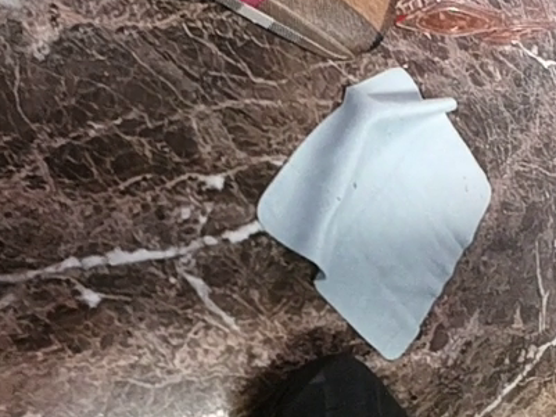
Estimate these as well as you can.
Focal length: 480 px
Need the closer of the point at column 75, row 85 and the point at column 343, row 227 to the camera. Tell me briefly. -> I'd say the point at column 75, row 85.
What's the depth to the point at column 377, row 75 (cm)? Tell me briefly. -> 25.4 centimetres or so.
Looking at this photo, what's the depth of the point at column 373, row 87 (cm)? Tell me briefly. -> About 25.0 centimetres from the camera.
